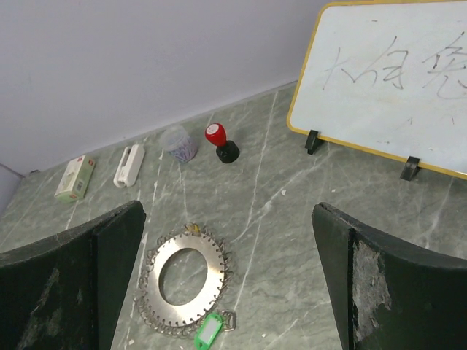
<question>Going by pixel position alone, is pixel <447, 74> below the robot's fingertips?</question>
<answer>No.</answer>
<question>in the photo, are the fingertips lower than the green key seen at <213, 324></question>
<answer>No.</answer>
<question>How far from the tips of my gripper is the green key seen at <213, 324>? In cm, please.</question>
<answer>The green key seen at <213, 324> is 29.2 cm away.</answer>
